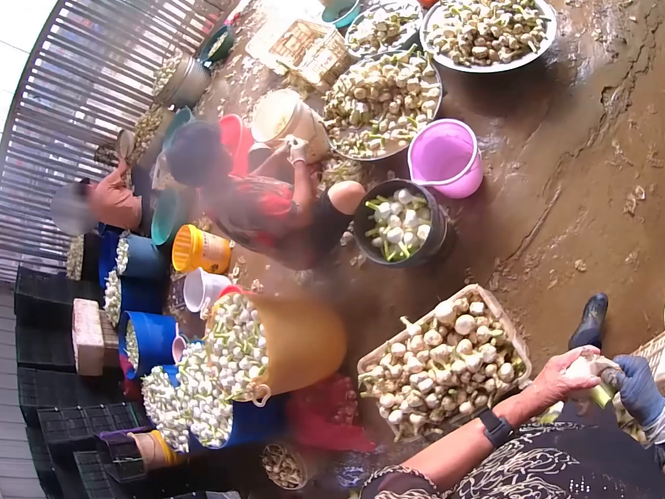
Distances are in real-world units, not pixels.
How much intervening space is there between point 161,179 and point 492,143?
7.737 feet

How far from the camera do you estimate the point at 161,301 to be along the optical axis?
7.997 feet

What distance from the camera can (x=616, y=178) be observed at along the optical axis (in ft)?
2.65

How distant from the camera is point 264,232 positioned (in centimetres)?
108.3

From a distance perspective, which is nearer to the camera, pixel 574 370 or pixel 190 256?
pixel 574 370

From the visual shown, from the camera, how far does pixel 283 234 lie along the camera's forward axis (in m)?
1.15

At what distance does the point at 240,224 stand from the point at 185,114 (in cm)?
209.3

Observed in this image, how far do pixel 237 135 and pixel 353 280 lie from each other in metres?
1.16

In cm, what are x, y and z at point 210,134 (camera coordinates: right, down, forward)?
(-40.7, -36.6, 94.3)

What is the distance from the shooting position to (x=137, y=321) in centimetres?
189.9

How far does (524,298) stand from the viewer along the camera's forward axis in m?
0.99

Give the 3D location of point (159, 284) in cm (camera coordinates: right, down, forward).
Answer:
(-148.0, 29.6, 242.6)

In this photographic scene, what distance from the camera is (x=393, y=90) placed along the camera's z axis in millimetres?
1191

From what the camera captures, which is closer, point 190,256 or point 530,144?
point 530,144

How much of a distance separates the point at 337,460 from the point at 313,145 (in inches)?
61.19

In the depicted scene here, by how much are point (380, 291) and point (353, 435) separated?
649 millimetres

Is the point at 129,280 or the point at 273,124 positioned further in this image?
the point at 129,280

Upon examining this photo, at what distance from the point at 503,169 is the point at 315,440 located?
4.551 feet

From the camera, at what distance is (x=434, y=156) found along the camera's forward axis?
1100 millimetres

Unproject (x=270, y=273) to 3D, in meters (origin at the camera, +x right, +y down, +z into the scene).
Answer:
(-0.345, 0.134, 1.758)

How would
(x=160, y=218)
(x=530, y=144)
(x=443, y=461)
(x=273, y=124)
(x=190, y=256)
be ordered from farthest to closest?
1. (x=160, y=218)
2. (x=190, y=256)
3. (x=273, y=124)
4. (x=530, y=144)
5. (x=443, y=461)

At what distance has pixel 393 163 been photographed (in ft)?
4.50

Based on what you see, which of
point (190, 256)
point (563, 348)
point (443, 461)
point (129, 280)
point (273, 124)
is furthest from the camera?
point (129, 280)
